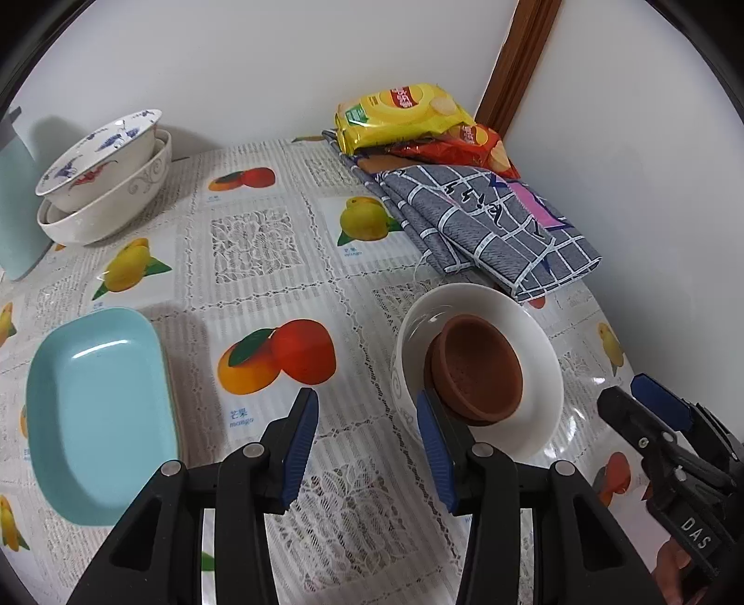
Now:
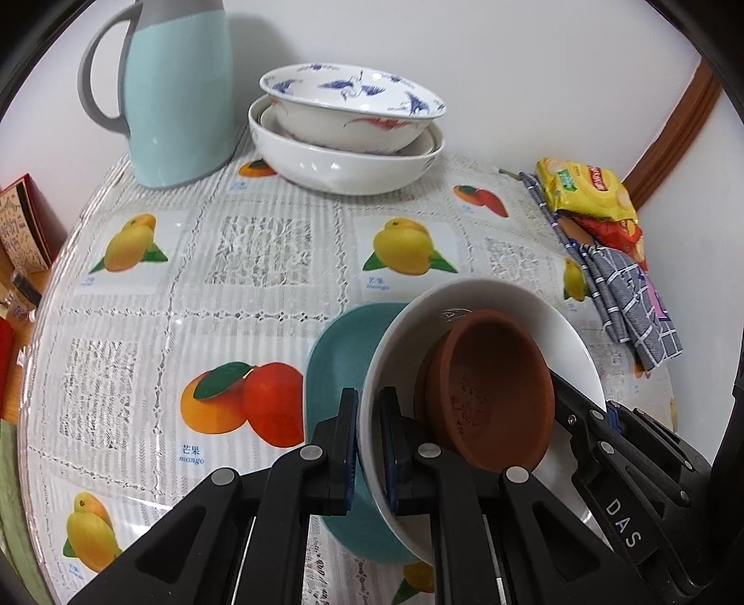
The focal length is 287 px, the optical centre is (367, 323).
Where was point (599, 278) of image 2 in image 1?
[400, 202]
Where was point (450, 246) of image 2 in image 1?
[170, 246]
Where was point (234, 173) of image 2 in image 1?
[53, 250]
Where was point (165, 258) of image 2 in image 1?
[16, 331]
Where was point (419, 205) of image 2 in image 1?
[160, 218]
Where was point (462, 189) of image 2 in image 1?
[221, 180]
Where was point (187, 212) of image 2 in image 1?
[27, 294]
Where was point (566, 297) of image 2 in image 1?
[344, 242]
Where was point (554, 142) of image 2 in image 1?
[358, 84]
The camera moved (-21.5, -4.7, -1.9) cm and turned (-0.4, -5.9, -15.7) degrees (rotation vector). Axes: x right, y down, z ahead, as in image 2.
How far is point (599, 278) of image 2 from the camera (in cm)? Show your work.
In image 1: (400, 202)
Lens distortion: too large to triangulate
Estimated depth ≈ 28.3 cm
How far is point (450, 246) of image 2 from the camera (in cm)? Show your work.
In image 1: (170, 246)
Lens distortion: too large to triangulate
Estimated depth ≈ 25.6 cm
